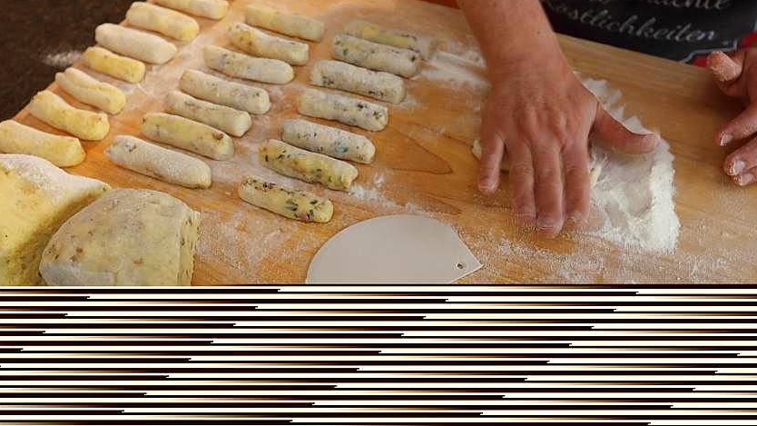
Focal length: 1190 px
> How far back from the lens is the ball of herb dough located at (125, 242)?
about 100.4 centimetres
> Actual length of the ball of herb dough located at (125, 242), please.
about 13.7 centimetres
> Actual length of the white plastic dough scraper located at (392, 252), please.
about 14.1 centimetres
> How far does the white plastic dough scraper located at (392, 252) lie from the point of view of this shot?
about 108.8 centimetres
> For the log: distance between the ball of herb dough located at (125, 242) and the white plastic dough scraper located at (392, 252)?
about 24.2 centimetres
